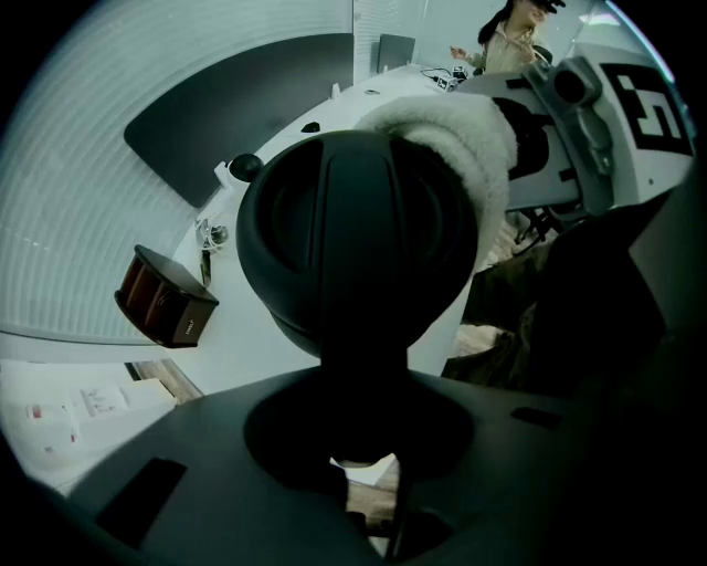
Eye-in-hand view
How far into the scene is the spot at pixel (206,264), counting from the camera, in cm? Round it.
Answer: About 27 centimetres.
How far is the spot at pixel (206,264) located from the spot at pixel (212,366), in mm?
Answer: Around 193 millimetres, point to point.
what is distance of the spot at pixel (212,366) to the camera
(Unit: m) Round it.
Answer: The spot at pixel (212,366) sits about 0.23 metres away.
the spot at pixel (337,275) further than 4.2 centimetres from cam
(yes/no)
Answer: Yes.
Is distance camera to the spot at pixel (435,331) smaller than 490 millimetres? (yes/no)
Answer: Yes.
